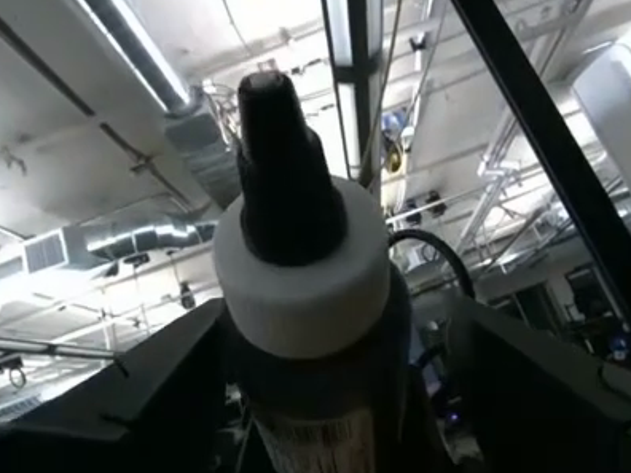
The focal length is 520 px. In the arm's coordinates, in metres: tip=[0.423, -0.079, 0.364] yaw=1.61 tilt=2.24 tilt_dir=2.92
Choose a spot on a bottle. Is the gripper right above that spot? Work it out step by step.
Bottle: pixel (305, 260)
Going straight down, the gripper lands at: (388, 437)
Offset right in the image ≈ -0.008 m
Offset up in the image ≈ -0.038 m (as if seen from straight overhead; perspective puts the point's pixel above the landing spot)
Image right, in the arm's axes = (cos(yaw), sin(yaw)) = (cos(1.61), sin(1.61)) = (-0.039, 0.999)
Image up, in the arm's axes = (-sin(yaw), cos(yaw)) = (-0.999, -0.039)
Move = offset right × image right + offset up × image up = -0.008 × (-0.039, 0.999) + (-0.038) × (-0.999, -0.039) = (0.038, -0.007) m
Target = tip + move = (0.423, -0.079) + (0.038, -0.007) = (0.461, -0.086) m
Length of the move = √(0.038² + (-0.007)²) = 0.039 m
Lined up (within 0.02 m)? 0.039 ≥ 0.02, so no
